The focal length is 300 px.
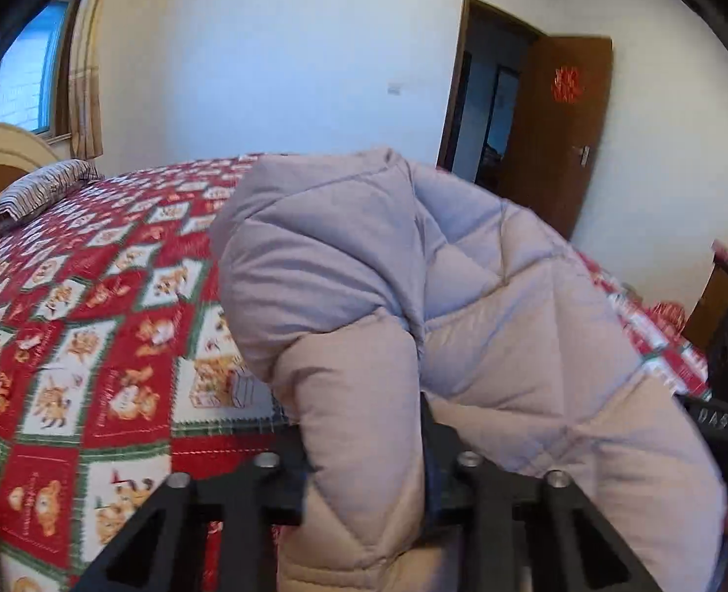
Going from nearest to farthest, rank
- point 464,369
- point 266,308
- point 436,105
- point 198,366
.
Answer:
point 266,308 → point 464,369 → point 198,366 → point 436,105

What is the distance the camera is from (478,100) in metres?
3.291

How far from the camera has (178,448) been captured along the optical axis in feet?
0.485

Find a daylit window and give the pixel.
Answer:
[28, 77]

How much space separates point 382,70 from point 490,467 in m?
2.323

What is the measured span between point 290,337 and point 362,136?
218.6cm

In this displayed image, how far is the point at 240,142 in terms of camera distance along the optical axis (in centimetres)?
173.1

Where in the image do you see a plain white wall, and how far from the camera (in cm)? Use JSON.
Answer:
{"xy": [274, 73], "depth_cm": 153.4}

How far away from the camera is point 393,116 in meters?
1.917

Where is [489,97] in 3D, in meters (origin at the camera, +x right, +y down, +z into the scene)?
(1.706, -2.802, 3.290)

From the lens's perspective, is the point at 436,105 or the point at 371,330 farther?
the point at 436,105

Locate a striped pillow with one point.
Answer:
[43, 191]

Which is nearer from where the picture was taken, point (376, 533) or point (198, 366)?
point (376, 533)

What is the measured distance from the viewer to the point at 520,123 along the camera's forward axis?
213.7cm

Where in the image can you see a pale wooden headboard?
(4, 151)

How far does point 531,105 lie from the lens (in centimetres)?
194.3

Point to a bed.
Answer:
(92, 339)

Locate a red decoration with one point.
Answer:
(566, 84)

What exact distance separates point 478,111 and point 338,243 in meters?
4.444

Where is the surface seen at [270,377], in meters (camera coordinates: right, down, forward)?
(-0.034, 0.029, 0.103)

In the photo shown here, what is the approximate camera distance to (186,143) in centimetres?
159.8

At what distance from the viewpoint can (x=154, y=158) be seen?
155.7 cm

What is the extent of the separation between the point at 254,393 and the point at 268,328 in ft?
0.406
